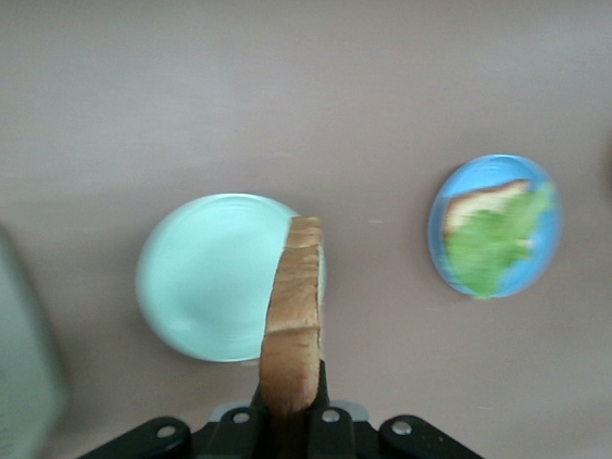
Question: How much is the distance from pixel 20,232 to pixel 225,185?
[A] 21.8 centimeters
[B] 12.9 centimeters
Answer: A

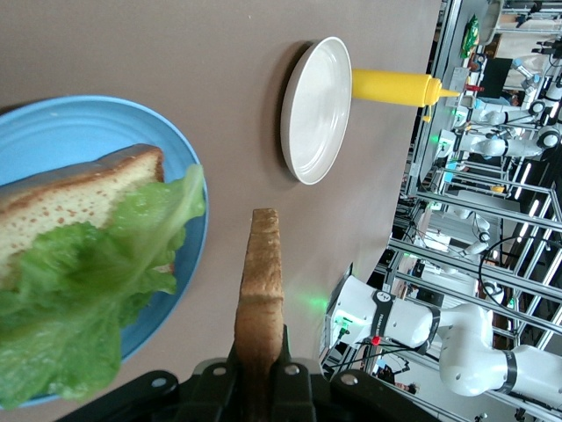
Question: How much is the distance from pixel 154,32 to pixel 193,339?
[A] 31.6 centimeters
[B] 14.6 centimeters
Answer: A

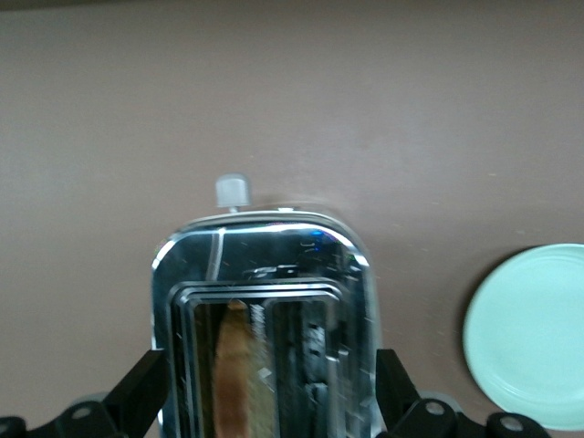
Question: How much is the distance from pixel 87,253 to pixel 500,288?
[A] 95.7 centimeters
[B] 191.2 centimeters
[C] 47.9 centimeters
Answer: C

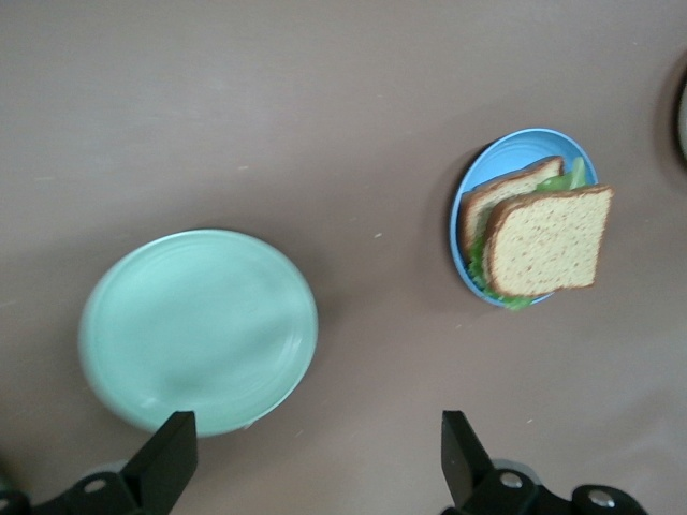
Question: How much is the distance from pixel 261,482 to pixel 151,318?
[A] 22.5 centimeters
[B] 38.2 centimeters
Answer: A

